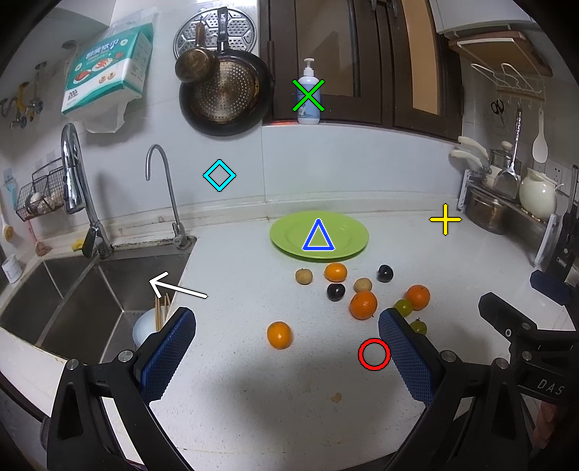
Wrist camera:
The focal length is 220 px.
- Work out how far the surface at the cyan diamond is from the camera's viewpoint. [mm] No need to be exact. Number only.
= 531
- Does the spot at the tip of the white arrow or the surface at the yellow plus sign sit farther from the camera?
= surface at the yellow plus sign
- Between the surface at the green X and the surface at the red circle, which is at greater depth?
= surface at the green X
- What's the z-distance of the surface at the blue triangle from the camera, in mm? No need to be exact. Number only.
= 497
